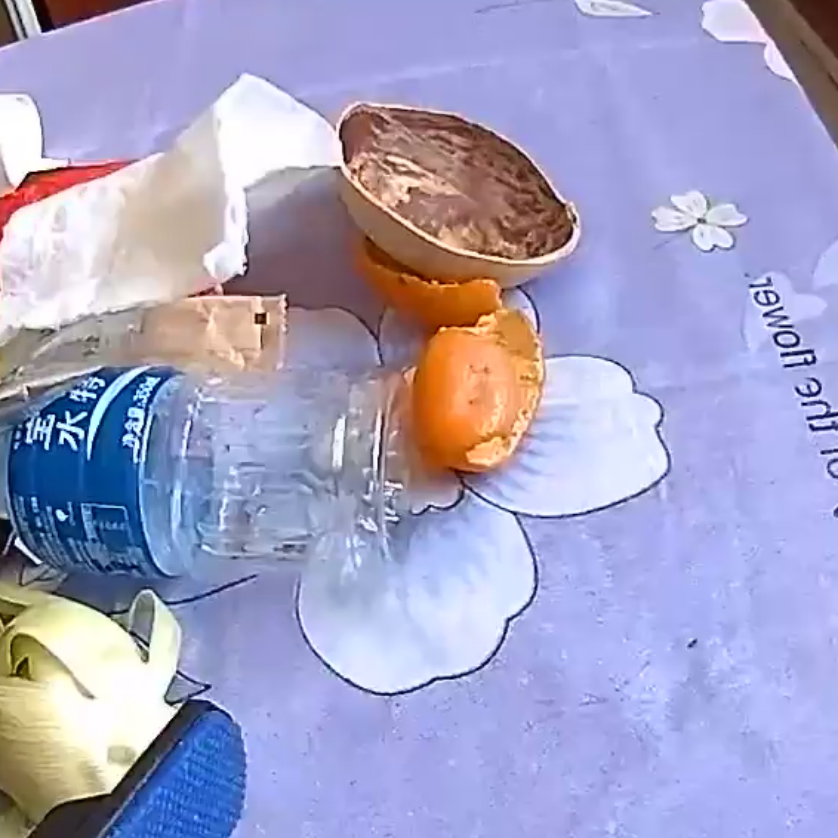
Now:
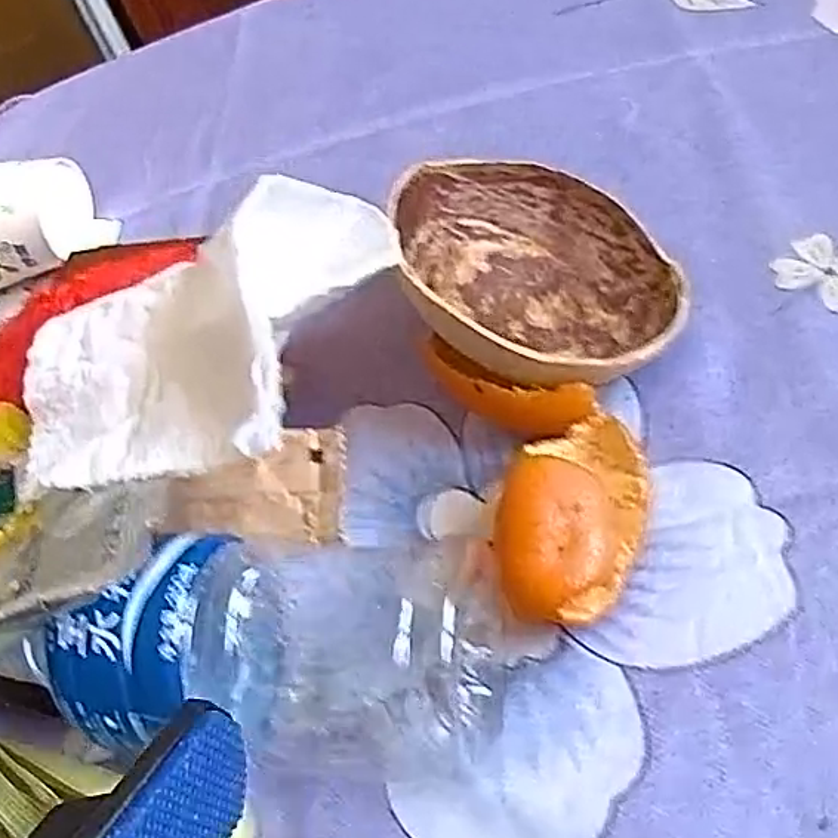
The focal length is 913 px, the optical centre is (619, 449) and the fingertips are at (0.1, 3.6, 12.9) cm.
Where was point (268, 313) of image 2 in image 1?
[240, 179]
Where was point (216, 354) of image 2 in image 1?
[186, 218]
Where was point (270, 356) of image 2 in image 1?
[239, 204]
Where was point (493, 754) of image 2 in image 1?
[400, 580]
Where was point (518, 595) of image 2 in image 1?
[429, 444]
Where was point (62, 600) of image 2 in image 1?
[41, 390]
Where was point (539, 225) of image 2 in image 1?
[454, 169]
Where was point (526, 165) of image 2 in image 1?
[447, 114]
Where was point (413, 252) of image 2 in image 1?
[351, 169]
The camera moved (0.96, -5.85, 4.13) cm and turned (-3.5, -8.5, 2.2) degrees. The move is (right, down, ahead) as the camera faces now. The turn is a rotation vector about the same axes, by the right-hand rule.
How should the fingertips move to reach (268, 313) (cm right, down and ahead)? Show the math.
Same point in image 1: (240, 179)
Lens distortion: too large to triangulate
Depth by eye ≈ 21.6 cm
Right of the camera ≈ -8.8 cm
Down from the camera ≈ -3.4 cm
Offset = (right, down, depth) − fingertips = (-8.8, -3.4, 21.6) − (0.1, 3.6, 12.9) = (-8.9, -7.0, 8.7) cm
Would the fingertips close on that exact spot? no
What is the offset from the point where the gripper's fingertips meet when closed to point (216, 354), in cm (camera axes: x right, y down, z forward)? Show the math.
Same point in image 1: (186, 218)
Lens distortion: too large to triangulate
Depth by eye ≈ 22.9 cm
Right of the camera ≈ -10.9 cm
Down from the camera ≈ -2.6 cm
Offset = (right, down, depth) − fingertips = (-10.9, -2.6, 22.9) − (0.1, 3.6, 12.9) = (-11.0, -6.2, 10.0) cm
Would the fingertips close on that exact spot? no
